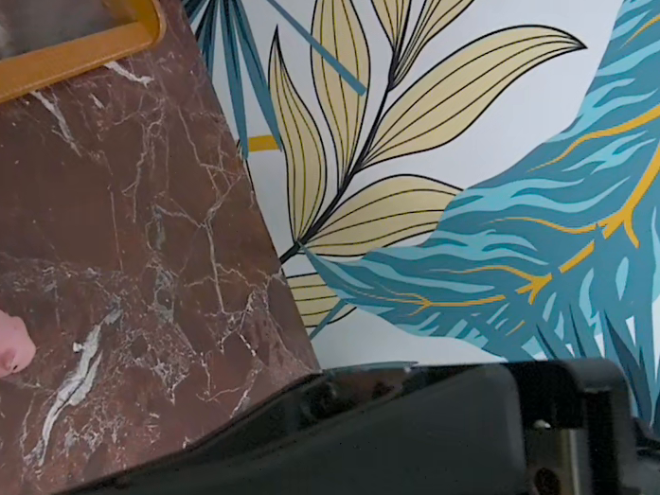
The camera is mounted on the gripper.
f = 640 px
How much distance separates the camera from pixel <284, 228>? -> Approximately 759 mm
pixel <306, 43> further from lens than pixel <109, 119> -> Yep
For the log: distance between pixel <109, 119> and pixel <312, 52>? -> Approximately 279 mm
